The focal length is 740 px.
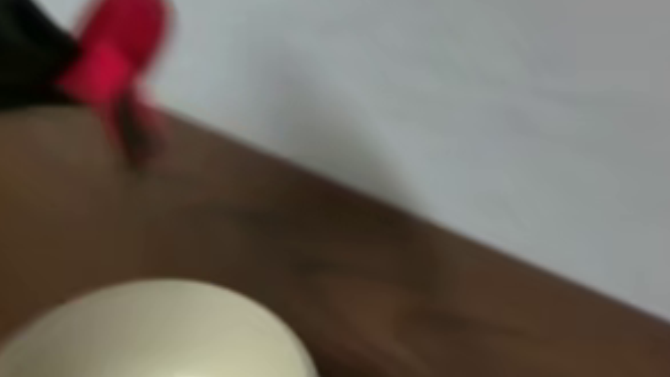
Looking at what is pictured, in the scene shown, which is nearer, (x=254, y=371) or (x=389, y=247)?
(x=254, y=371)

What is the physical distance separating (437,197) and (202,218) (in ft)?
0.639

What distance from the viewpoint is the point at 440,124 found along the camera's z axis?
0.555 meters

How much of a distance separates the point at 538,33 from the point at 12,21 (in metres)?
0.312

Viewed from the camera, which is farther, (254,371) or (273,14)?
(273,14)

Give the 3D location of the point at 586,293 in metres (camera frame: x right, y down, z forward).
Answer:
(0.177, 0.075, 0.541)

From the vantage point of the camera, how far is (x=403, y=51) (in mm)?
542

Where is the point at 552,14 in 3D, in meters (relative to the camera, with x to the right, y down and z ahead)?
(0.130, -0.105, 0.461)

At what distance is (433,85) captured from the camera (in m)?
0.541

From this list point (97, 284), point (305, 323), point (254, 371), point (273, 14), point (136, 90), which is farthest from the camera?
point (273, 14)

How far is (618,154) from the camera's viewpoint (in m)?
0.482

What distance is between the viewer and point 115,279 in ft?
1.835

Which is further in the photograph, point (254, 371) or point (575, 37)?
point (575, 37)

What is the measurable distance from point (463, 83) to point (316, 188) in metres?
0.178

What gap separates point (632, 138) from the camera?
1.548 feet

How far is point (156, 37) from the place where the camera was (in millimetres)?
320

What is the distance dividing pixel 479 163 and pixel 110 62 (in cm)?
31.6

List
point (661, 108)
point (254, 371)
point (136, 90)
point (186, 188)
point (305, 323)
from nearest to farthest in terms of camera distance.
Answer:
1. point (136, 90)
2. point (254, 371)
3. point (661, 108)
4. point (305, 323)
5. point (186, 188)

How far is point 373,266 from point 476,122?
0.433 ft

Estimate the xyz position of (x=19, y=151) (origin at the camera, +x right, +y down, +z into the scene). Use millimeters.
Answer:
(-312, -36, 710)

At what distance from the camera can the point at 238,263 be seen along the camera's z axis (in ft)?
1.876

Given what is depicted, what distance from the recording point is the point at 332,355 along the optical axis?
1.636ft

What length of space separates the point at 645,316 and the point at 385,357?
18.2 cm
